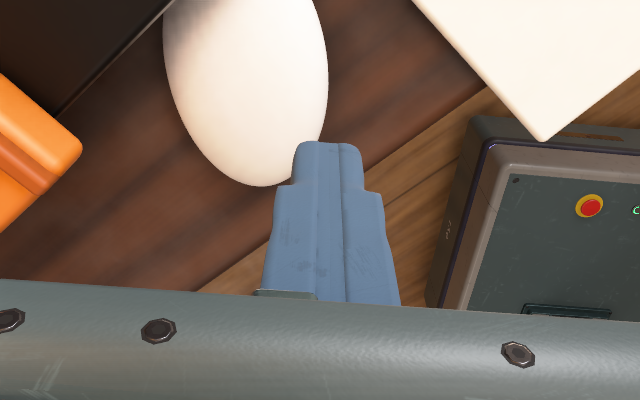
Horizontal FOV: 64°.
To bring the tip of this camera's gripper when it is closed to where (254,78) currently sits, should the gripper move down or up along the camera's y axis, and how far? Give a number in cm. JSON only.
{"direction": "up", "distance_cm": 5.1}

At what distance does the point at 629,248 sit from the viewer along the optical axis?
958 millimetres

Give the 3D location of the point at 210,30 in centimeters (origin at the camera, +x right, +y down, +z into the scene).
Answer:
(-5.3, -8.3, 24.7)

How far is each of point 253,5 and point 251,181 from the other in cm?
10.2

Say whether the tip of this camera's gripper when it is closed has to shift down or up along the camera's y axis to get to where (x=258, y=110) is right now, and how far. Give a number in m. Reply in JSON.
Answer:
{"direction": "up", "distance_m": 0.037}

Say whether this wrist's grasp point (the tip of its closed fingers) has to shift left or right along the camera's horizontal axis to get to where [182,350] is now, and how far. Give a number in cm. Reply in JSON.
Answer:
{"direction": "left", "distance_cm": 2.0}

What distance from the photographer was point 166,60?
0.883ft

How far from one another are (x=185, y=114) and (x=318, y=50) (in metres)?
0.083

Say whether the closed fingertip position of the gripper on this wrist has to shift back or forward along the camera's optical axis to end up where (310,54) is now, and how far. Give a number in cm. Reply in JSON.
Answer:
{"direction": "forward", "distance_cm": 8.8}

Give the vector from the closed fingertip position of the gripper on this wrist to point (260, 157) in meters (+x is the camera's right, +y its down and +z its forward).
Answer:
(-0.035, -0.014, 0.120)

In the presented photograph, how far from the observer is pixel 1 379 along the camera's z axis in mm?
62

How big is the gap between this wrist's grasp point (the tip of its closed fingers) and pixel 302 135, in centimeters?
11.5

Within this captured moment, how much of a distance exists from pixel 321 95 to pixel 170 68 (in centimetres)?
8.1

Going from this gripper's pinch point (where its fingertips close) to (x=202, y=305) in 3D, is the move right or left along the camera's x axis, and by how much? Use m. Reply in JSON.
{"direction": "left", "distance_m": 0.019}

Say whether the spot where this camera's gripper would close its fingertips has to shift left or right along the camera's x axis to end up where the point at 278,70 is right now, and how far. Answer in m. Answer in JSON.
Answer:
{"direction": "left", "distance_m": 0.023}

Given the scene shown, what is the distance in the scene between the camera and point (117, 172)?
0.324 metres

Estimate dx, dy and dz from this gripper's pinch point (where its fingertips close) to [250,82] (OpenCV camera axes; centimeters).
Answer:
(-3.7, -5.0, 9.3)

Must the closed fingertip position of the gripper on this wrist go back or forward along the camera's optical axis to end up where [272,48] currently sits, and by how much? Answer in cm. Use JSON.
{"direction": "forward", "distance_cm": 8.4}

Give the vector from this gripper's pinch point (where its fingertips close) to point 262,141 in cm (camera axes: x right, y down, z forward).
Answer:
(-3.3, -2.2, 11.3)

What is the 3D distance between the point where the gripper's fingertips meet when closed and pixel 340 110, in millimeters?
145
